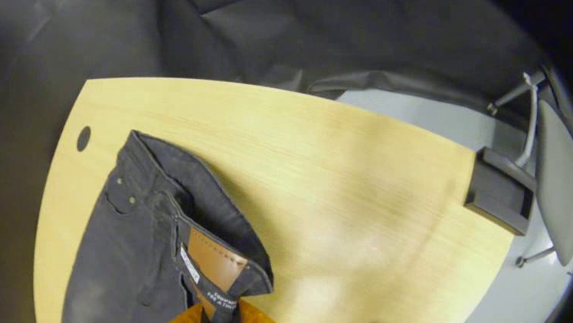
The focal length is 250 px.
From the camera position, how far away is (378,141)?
0.659 feet

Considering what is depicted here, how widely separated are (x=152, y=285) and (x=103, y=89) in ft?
1.374

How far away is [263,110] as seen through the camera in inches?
9.24

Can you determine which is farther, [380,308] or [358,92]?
[358,92]

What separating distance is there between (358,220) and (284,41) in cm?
75.2

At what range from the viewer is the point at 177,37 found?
55.0 cm

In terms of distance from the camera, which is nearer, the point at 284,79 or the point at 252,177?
the point at 252,177

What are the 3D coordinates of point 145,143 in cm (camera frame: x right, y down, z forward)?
(-16.4, -2.9, 26.0)

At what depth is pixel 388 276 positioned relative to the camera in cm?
16.8

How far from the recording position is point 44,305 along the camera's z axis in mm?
286

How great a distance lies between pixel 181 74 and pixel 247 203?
1.888ft

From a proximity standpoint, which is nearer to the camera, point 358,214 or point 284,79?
point 358,214

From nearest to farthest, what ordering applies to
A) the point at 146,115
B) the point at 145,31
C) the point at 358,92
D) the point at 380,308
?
the point at 380,308 → the point at 146,115 → the point at 145,31 → the point at 358,92

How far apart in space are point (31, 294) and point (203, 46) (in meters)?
1.006

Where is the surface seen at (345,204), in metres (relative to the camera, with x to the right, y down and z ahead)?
(0.049, 0.037, 0.194)

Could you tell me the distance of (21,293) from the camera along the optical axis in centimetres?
26.6

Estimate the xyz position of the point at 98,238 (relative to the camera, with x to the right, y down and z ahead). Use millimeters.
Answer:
(-255, 114, 251)

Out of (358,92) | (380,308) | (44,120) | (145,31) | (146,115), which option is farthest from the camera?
(358,92)

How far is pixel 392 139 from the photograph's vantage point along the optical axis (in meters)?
0.198

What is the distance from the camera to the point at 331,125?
0.213 metres

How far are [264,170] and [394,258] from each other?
5.51 inches

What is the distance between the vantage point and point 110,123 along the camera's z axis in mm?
321

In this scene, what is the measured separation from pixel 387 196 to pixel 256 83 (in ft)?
2.862
